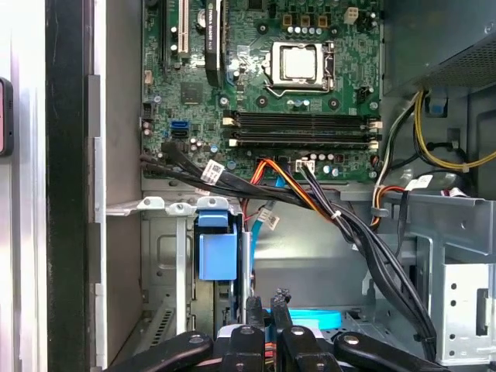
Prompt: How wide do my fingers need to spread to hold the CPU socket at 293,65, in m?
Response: 0.063 metres.

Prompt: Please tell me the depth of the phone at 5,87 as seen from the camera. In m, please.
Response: 0.301 metres.

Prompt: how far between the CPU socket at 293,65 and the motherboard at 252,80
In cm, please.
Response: 4.5 centimetres.

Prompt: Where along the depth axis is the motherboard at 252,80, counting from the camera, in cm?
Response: 31.4 centimetres.

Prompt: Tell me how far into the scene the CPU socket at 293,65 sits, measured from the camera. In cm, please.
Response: 31.2 centimetres.

